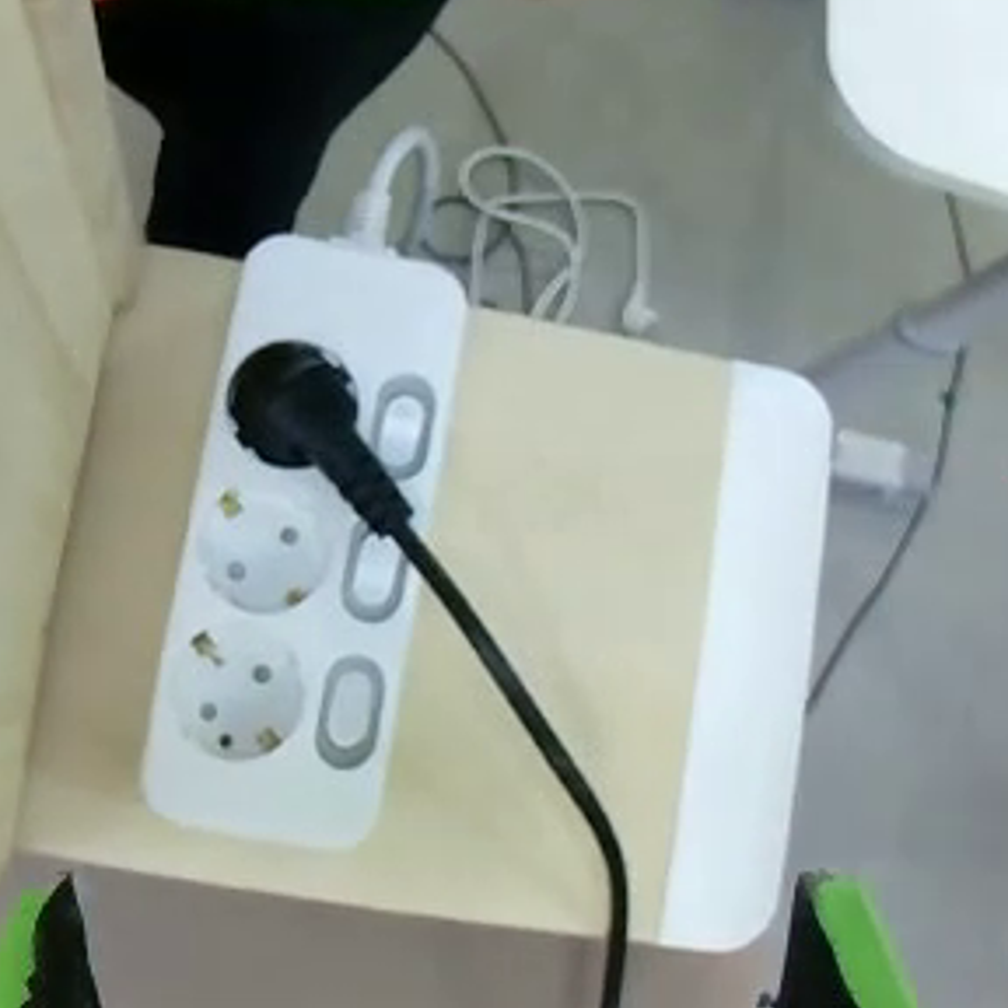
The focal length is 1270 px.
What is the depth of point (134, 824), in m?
0.384
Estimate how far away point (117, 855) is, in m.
0.381
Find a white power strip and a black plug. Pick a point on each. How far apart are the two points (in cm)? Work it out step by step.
White power strip: pixel (292, 603), depth ≈ 36.0 cm
Black plug: pixel (292, 400), depth ≈ 35.0 cm
Difference in the image plane ≈ 5.7 cm
Depth difference = 36.0 − 35.0 = 1.0 cm
Distance = √(difference in the image plane² + depth difference²) = √(5.7² + 1.0²) = 5.8 cm
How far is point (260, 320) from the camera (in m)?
0.370
